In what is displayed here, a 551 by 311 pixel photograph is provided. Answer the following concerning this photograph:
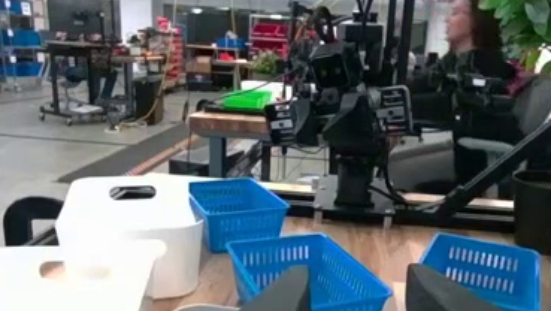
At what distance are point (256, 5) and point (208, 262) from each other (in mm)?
4512

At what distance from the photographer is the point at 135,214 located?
58.4 cm

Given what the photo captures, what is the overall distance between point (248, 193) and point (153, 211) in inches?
5.67

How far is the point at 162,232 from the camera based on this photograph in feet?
1.566

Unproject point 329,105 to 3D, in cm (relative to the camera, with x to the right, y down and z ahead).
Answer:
(7.4, -6.6, 65.7)

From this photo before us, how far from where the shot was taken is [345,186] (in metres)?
0.754

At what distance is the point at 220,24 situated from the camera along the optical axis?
492.5cm

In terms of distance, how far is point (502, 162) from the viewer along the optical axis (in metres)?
0.717

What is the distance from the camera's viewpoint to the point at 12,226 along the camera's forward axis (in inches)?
25.61

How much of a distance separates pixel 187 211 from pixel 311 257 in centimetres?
16.1

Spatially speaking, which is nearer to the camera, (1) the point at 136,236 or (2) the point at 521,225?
(1) the point at 136,236

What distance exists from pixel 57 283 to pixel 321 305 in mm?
222

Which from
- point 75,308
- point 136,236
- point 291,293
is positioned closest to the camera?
point 291,293

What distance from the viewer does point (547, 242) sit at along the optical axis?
0.630 meters

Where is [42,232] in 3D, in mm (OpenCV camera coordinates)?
(-291, 98, 628)

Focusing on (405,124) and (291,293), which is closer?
(291,293)

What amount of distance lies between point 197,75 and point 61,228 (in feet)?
15.644

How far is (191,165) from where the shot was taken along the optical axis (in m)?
2.546

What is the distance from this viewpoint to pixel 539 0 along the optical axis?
0.573 m

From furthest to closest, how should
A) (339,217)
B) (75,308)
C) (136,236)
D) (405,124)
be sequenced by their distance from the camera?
(339,217)
(405,124)
(136,236)
(75,308)

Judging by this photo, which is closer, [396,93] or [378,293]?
[378,293]

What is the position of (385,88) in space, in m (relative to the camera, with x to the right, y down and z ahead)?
(0.145, -0.086, 0.633)

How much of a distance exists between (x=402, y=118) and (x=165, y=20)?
15.332 ft
